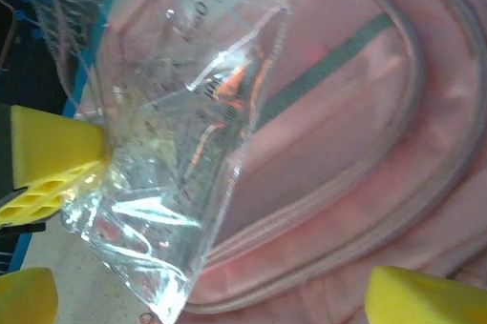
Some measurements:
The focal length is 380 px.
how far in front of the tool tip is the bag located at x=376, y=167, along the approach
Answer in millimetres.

Ignoring sideways offset, the bag located at x=376, y=167 is ahead of the fingertips along the approach axis by 83 millimetres.

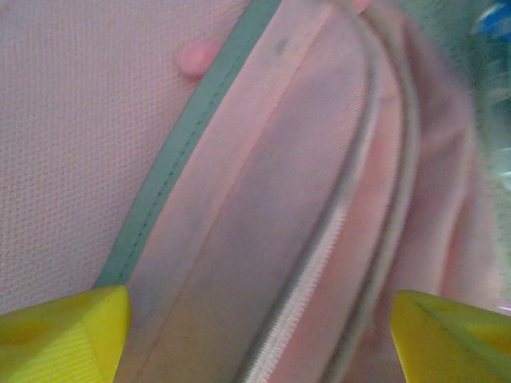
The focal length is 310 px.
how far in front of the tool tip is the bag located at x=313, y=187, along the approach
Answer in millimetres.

Ignoring sideways offset, the bag located at x=313, y=187 is ahead of the fingertips along the approach axis by 37 millimetres.

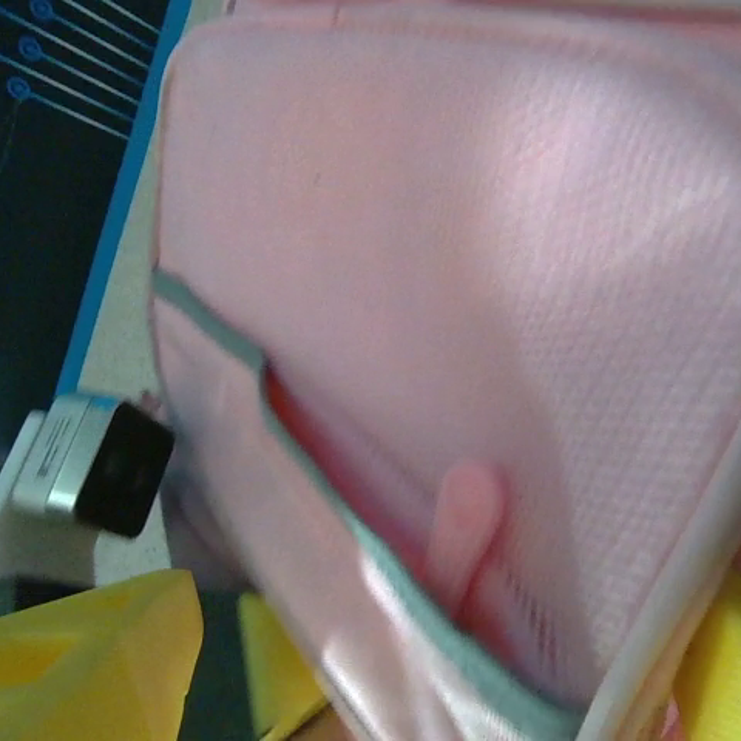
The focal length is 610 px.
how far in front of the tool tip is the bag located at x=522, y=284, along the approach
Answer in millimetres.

Ignoring sideways offset, the bag located at x=522, y=284 is ahead of the fingertips along the approach axis by 28 millimetres.

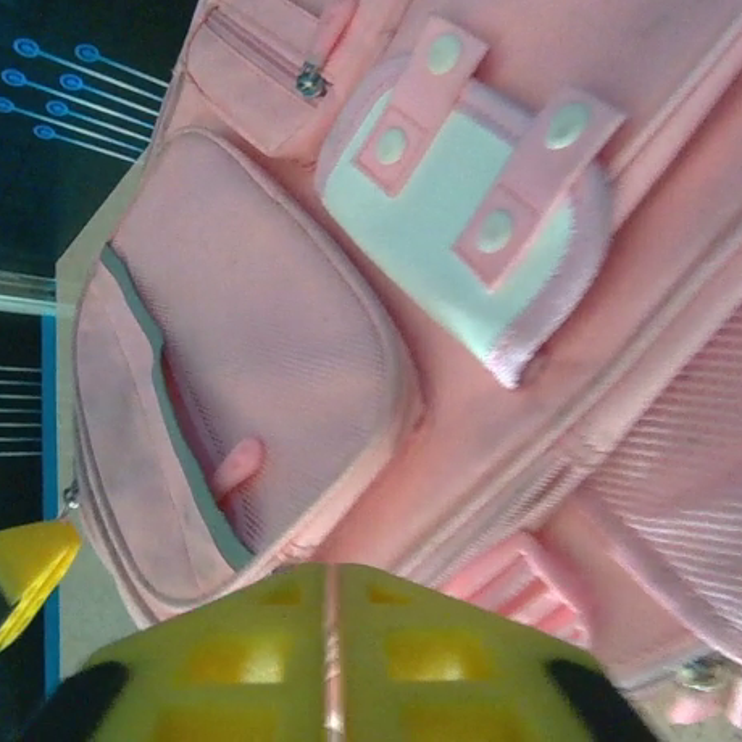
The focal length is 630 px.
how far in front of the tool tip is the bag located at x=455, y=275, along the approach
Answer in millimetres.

Ignoring sideways offset, the bag located at x=455, y=275 is ahead of the fingertips along the approach axis by 118 millimetres.

